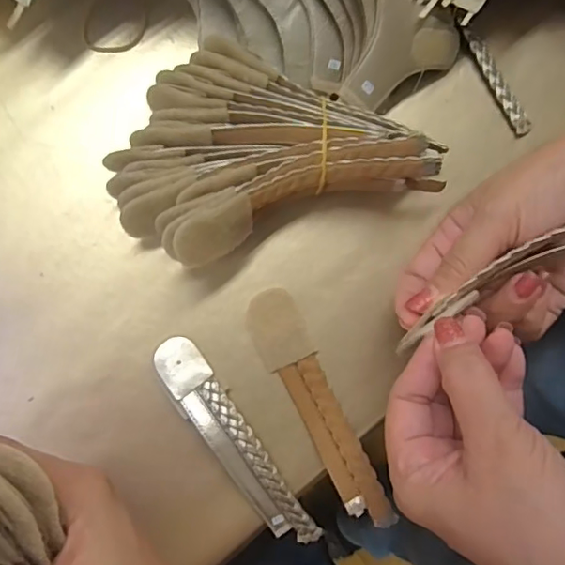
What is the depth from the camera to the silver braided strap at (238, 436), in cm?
32.9
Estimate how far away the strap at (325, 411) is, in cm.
32.7
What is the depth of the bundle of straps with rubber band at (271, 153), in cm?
31.6
